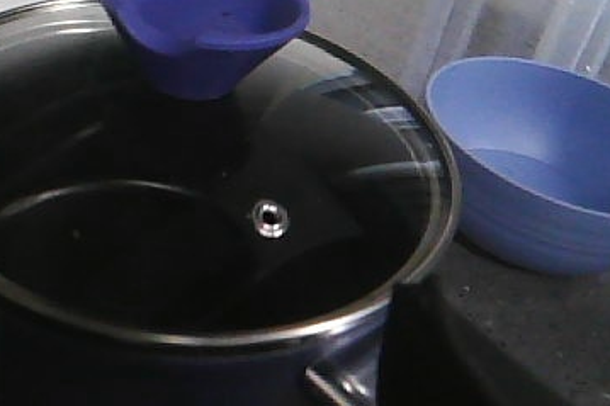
Report the distance the lighter blue bowl located at column 581, row 177 lies ahead of the fingertips along the gripper's heading. Reply in plain English.
Looks like 35.1 cm.
Please report the left/right offset of the lighter blue bowl located at column 581, row 177 from the gripper. Reply in plain English.
Around 23.3 cm right.
